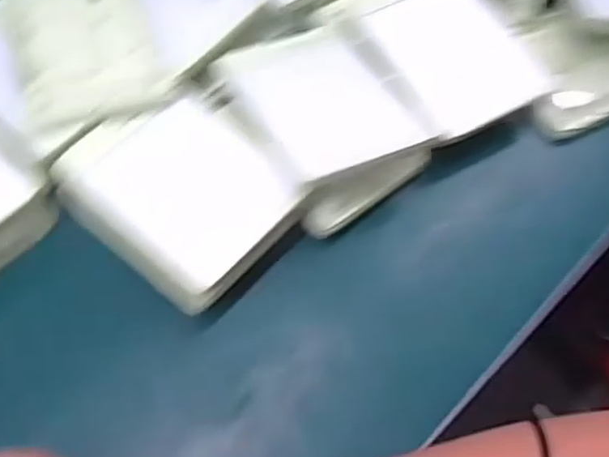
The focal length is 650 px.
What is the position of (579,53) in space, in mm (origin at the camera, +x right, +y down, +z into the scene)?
(202, -130, 501)

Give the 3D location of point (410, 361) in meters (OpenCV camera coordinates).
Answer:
(0.067, 0.086, 0.421)

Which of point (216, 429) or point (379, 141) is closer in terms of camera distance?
point (216, 429)

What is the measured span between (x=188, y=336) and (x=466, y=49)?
0.28 m

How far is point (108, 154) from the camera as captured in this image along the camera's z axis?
405 mm

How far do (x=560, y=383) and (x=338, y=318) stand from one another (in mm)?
836

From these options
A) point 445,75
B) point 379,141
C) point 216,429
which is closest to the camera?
point 216,429

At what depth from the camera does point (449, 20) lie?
49.0 centimetres

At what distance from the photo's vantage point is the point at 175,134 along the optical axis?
41.9 cm

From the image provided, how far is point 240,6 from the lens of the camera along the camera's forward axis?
480 millimetres

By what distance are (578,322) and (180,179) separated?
0.82m

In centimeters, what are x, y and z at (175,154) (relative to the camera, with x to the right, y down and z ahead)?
(-8.3, -4.7, 41.1)

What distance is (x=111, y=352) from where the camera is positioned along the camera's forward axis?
40.0 centimetres

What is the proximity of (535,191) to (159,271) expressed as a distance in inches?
10.71

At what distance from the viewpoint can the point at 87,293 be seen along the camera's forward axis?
1.343ft

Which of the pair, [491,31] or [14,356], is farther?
[491,31]

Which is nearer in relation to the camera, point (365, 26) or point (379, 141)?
point (379, 141)

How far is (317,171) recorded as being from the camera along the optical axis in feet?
1.32

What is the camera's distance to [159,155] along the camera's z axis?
0.41 m

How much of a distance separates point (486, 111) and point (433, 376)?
7.30 inches

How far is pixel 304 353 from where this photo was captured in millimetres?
408

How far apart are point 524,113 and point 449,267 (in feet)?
0.44

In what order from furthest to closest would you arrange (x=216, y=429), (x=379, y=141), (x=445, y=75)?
(x=445, y=75) → (x=379, y=141) → (x=216, y=429)
